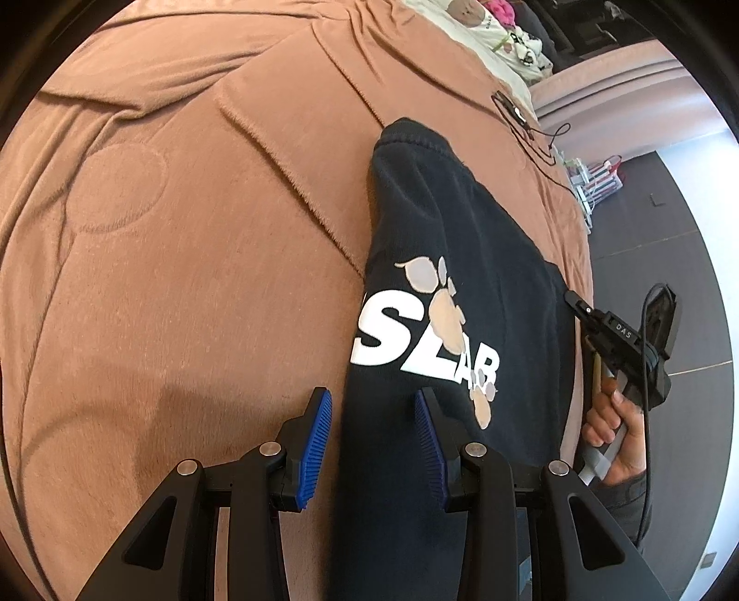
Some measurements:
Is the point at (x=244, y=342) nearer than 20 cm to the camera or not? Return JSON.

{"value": true}

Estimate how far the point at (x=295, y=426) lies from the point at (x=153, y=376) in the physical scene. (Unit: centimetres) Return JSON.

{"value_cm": 5.6}

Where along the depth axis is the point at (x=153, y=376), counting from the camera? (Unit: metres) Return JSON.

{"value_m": 0.079}

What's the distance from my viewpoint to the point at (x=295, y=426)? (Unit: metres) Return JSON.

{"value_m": 0.086}

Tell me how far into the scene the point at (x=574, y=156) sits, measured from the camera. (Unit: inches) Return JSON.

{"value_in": 44.4}

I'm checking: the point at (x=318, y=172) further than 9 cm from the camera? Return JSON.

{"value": true}

